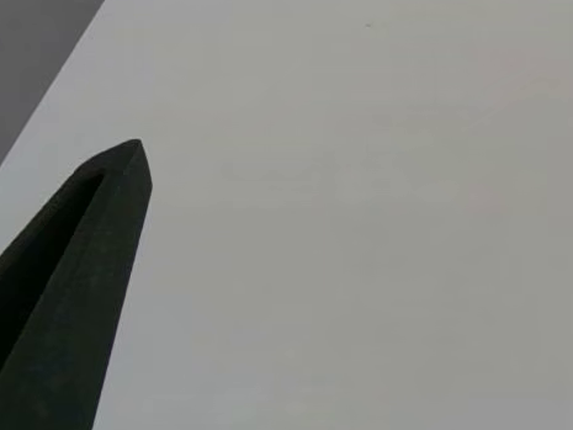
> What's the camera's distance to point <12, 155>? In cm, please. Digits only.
47.3
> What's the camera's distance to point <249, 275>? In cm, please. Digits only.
38.4
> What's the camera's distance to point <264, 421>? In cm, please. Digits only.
32.5
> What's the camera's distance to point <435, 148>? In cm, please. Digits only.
43.4
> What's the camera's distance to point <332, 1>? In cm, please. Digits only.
56.2
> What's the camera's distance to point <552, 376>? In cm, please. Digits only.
32.0
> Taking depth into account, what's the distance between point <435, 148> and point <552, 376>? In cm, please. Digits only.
15.7
